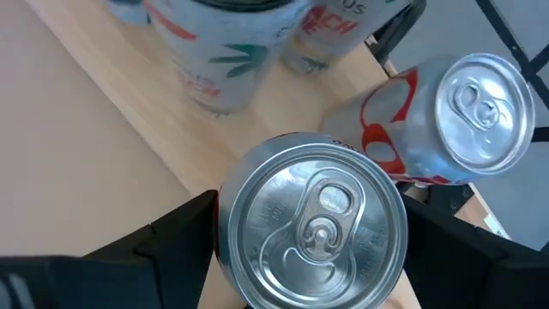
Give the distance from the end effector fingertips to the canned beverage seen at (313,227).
about 1.0 inches
